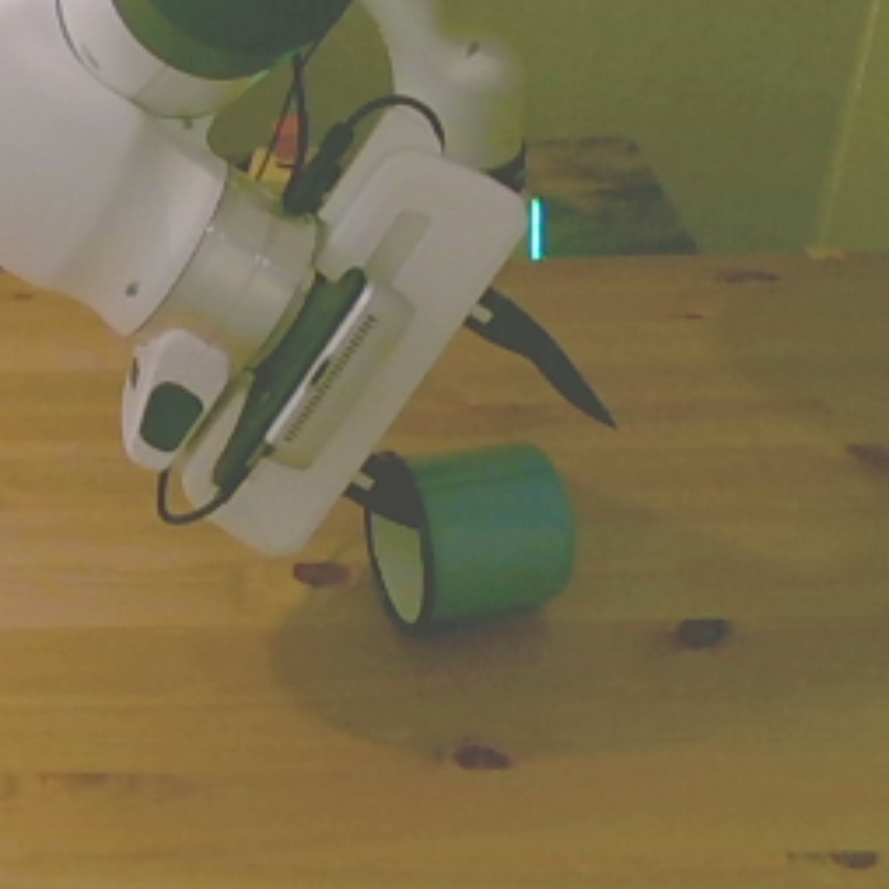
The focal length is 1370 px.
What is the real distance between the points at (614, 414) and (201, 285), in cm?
21.3
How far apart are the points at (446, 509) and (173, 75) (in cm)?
24.7
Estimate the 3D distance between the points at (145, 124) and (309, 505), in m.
0.190
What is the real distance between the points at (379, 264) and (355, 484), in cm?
10.8
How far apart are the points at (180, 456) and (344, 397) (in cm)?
7.8
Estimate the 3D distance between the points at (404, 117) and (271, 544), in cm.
20.2
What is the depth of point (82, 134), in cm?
54.1
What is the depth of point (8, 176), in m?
0.534
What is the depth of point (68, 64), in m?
0.563
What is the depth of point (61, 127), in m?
0.538
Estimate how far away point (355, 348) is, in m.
0.604
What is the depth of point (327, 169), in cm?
58.7
